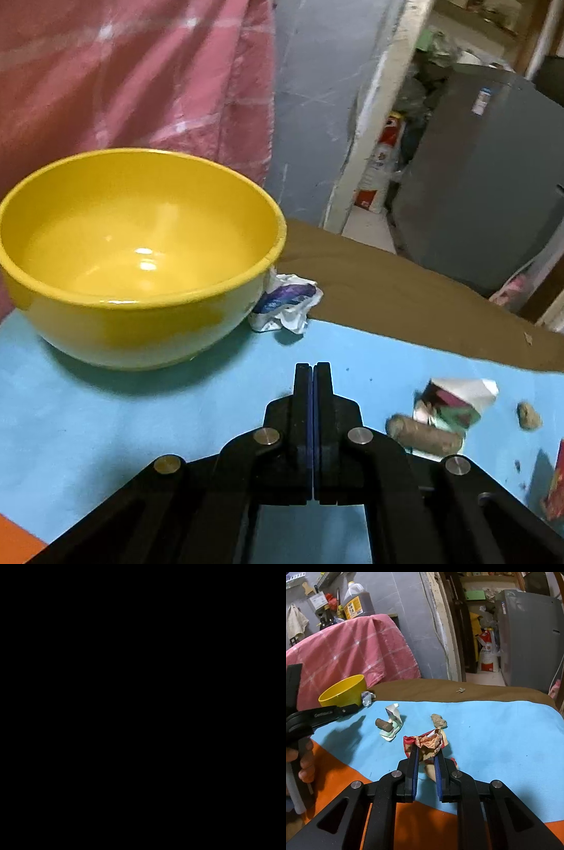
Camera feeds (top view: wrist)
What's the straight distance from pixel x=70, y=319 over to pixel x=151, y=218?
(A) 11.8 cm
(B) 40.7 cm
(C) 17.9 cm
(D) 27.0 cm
(A) 11.8 cm
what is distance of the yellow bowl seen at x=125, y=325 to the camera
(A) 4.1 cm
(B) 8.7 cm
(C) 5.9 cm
(B) 8.7 cm
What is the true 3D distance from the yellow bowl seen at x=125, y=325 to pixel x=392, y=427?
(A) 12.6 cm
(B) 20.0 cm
(A) 12.6 cm
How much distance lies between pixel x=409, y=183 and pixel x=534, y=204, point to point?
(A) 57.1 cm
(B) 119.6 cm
(A) 57.1 cm
